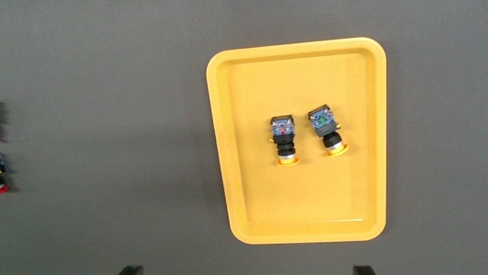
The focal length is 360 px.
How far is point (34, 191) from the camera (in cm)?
68.5
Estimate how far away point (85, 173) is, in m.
0.659
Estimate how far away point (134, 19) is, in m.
0.557
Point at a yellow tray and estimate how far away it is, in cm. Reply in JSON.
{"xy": [321, 200], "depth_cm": 62.5}
